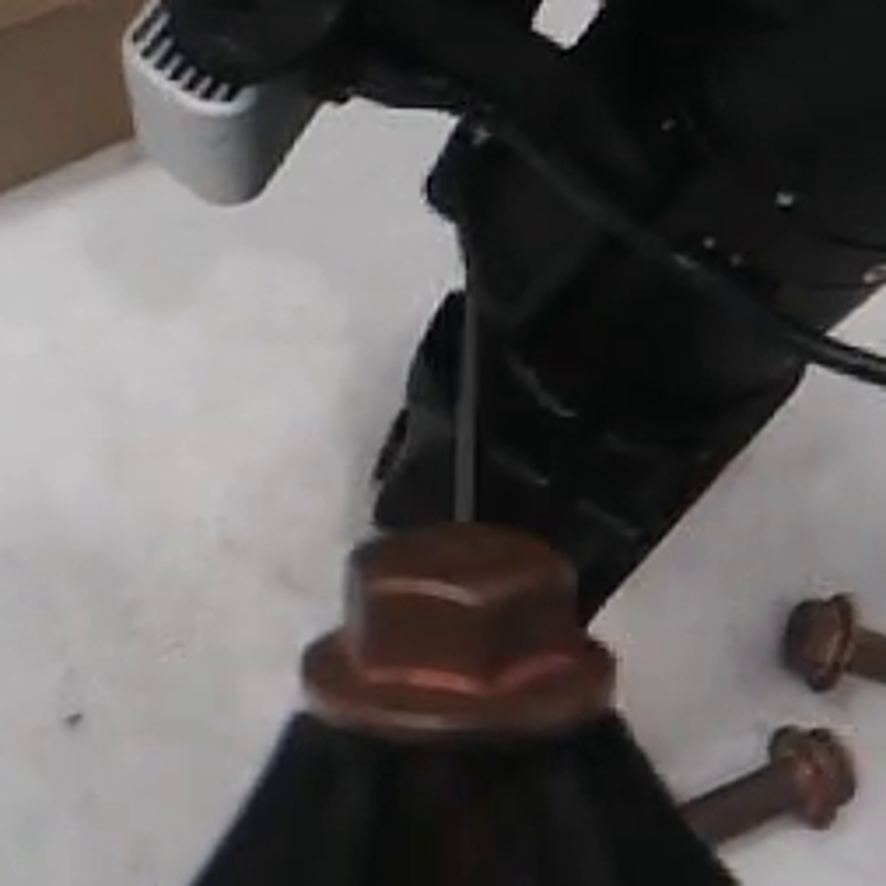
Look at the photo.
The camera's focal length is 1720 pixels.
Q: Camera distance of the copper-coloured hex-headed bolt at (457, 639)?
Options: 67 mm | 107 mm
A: 107 mm
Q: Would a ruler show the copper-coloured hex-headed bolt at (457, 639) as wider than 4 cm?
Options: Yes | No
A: No
